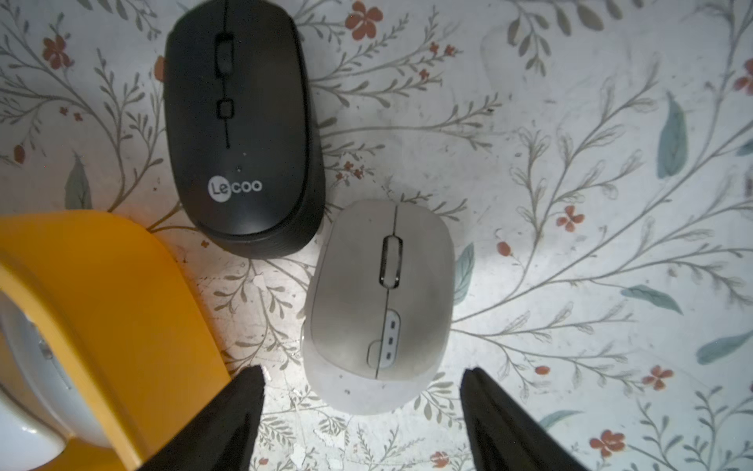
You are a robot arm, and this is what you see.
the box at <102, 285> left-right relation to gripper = left
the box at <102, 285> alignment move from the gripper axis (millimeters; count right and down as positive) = [-95, -29]
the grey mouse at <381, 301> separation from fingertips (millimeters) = 27
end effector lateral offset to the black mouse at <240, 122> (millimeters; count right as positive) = -51
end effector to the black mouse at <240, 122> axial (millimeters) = 49
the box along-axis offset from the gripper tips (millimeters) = 13
